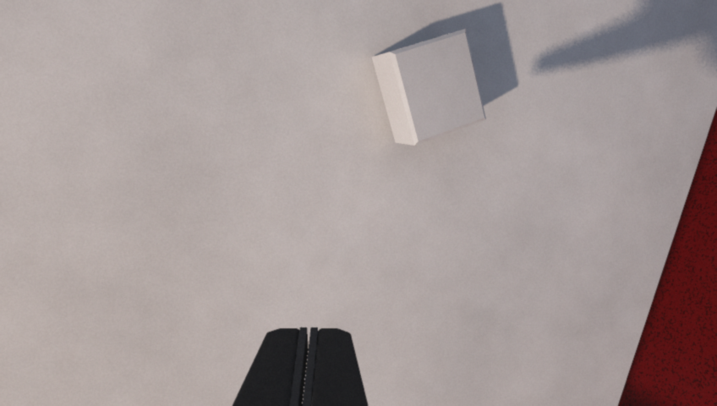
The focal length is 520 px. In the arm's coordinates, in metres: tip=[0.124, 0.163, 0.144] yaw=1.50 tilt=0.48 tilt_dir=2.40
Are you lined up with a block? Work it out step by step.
Block: at (429, 88)
Going straight down, the gripper lands at: (252, 233)
Error right in the image ~ 0.065 m
Error up in the image ~ 0.057 m
Image right, in the arm's axes = (cos(yaw), sin(yaw)) = (cos(1.50), sin(1.50)) = (0.071, 0.997)
Image up, in the arm's axes = (-sin(yaw), cos(yaw)) = (-0.997, 0.071)
Move = error right * image right + error up * image up = 0.065 * (0.071, 0.997) + 0.057 * (-0.997, 0.071) = (-0.052, 0.069) m
New position = tip + move = (0.124, 0.163) + (-0.052, 0.069) = (0.072, 0.232) m
Distance to move = sqrt((-0.052)**2 + 0.069**2) = 0.086 m
Lined up (within 0.02 m)? 0.086 >= 0.02, so no
